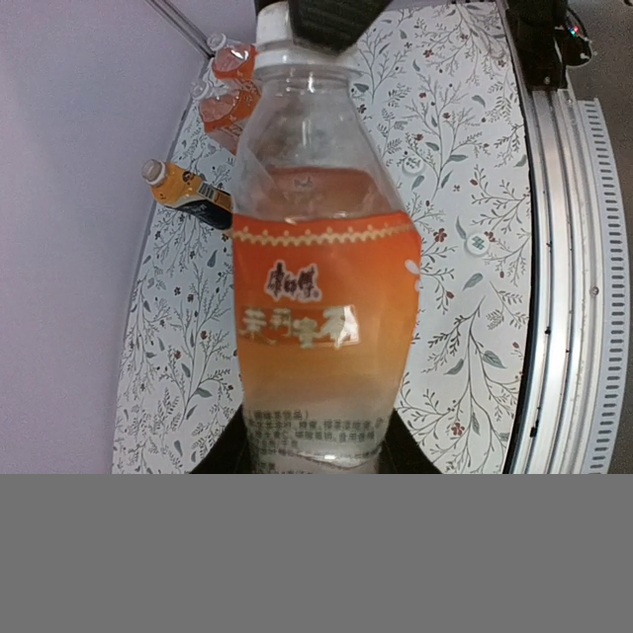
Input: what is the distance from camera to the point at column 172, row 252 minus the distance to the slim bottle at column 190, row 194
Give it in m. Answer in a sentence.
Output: The distance from the camera to the point at column 172, row 252 exceeds that to the slim bottle at column 190, row 194 by 0.216 metres.
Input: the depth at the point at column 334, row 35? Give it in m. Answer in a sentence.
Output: In this image, the depth of the point at column 334, row 35 is roughly 0.069 metres.
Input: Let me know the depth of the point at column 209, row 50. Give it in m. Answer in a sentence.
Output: By my estimate, the point at column 209, row 50 is 0.817 metres from the camera.
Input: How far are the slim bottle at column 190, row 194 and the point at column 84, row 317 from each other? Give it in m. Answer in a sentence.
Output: The slim bottle at column 190, row 194 and the point at column 84, row 317 sit about 0.399 metres from each other.
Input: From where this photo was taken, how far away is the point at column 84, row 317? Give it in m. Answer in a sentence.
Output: From where the picture was taken, the point at column 84, row 317 is about 0.551 metres away.
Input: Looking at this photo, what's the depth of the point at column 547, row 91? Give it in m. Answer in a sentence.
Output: The picture puts the point at column 547, row 91 at a depth of 0.395 metres.
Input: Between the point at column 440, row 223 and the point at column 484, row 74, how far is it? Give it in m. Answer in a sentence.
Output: The estimated distance from the point at column 440, row 223 to the point at column 484, row 74 is 0.265 metres.
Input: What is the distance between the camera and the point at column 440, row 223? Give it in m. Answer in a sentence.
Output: The range from the camera to the point at column 440, row 223 is 0.418 metres.
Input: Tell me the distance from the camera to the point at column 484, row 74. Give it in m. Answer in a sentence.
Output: The camera is separated from the point at column 484, row 74 by 0.450 metres.
